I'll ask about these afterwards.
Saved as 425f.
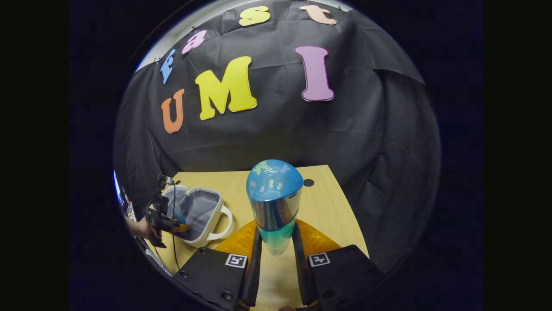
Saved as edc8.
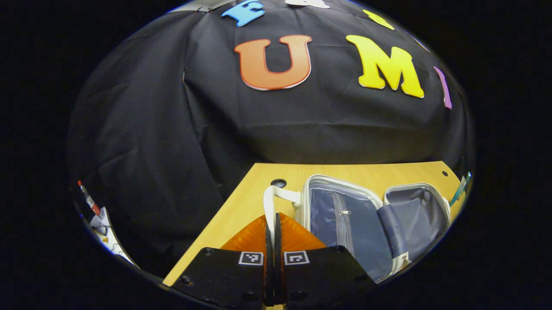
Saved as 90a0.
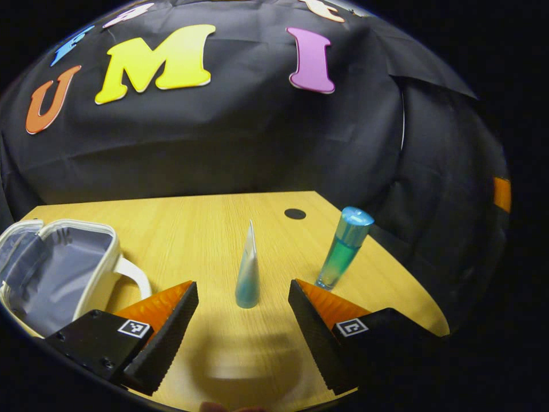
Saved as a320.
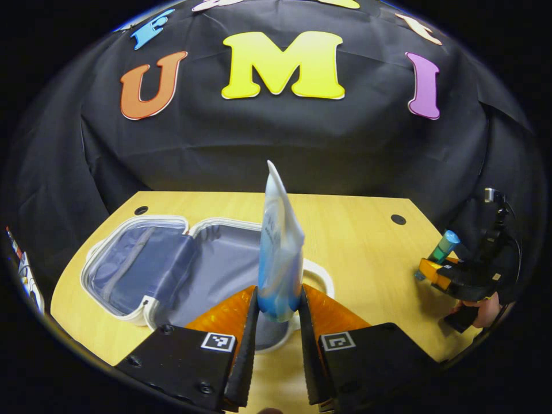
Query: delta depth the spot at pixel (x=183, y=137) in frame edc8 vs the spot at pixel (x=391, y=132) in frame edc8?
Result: Subtracting the depth of the spot at pixel (x=391, y=132) in frame edc8 from that of the spot at pixel (x=183, y=137) in frame edc8 gives 11.1 centimetres.
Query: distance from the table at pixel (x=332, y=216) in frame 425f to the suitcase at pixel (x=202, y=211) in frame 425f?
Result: A straight line from the table at pixel (x=332, y=216) in frame 425f to the suitcase at pixel (x=202, y=211) in frame 425f would be 52.2 centimetres long.
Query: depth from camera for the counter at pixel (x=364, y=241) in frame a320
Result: From where the picture was taken, the counter at pixel (x=364, y=241) in frame a320 is about 41.5 centimetres away.
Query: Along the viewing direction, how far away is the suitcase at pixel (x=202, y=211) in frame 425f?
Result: The distance between the lens and the suitcase at pixel (x=202, y=211) in frame 425f is 47.5 centimetres.
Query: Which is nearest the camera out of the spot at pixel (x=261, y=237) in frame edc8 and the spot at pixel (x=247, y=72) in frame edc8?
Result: For the spot at pixel (x=261, y=237) in frame edc8 versus the spot at pixel (x=247, y=72) in frame edc8, closer to the camera is the spot at pixel (x=261, y=237) in frame edc8.
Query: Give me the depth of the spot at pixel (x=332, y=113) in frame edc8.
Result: The camera is separated from the spot at pixel (x=332, y=113) in frame edc8 by 43.0 centimetres.
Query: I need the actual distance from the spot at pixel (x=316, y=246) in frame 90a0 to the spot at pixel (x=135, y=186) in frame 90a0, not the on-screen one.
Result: Taking depth into account, the spot at pixel (x=316, y=246) in frame 90a0 and the spot at pixel (x=135, y=186) in frame 90a0 are 49.9 centimetres apart.
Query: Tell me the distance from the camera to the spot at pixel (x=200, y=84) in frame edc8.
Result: The photo places the spot at pixel (x=200, y=84) in frame edc8 at a depth of 45.3 centimetres.
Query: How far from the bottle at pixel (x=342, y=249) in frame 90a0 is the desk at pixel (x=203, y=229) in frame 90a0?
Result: The desk at pixel (x=203, y=229) in frame 90a0 and the bottle at pixel (x=342, y=249) in frame 90a0 sit about 27.3 centimetres from each other.
